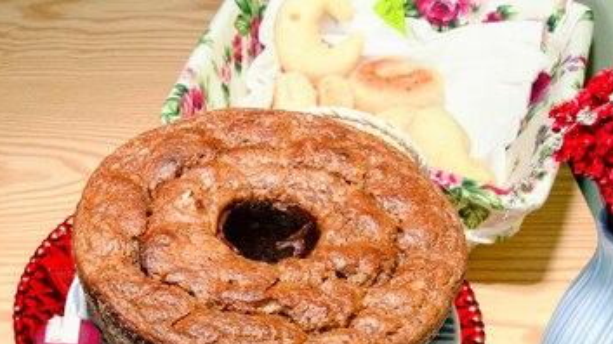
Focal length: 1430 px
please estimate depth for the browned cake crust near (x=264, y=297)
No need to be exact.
It's roughly 0.89 meters from the lens.
